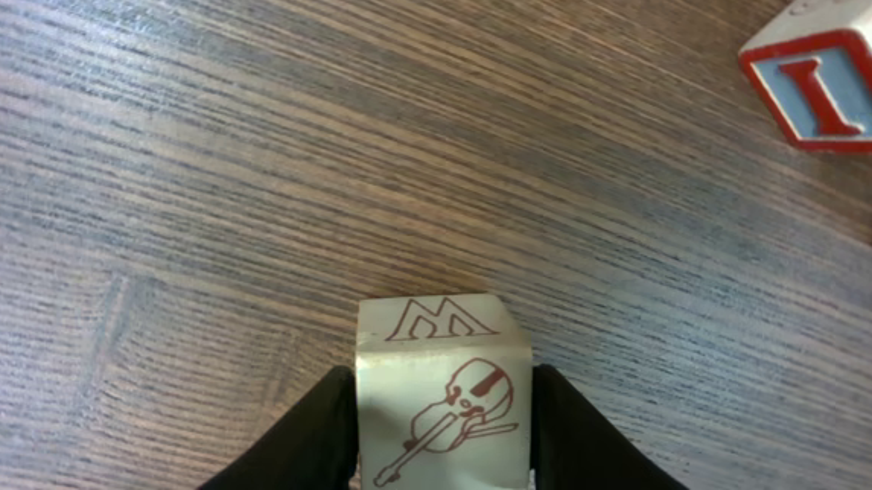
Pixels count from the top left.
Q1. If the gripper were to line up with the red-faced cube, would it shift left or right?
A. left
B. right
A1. B.

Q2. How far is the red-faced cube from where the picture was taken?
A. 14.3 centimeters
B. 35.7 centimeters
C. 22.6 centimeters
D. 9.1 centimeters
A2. D.

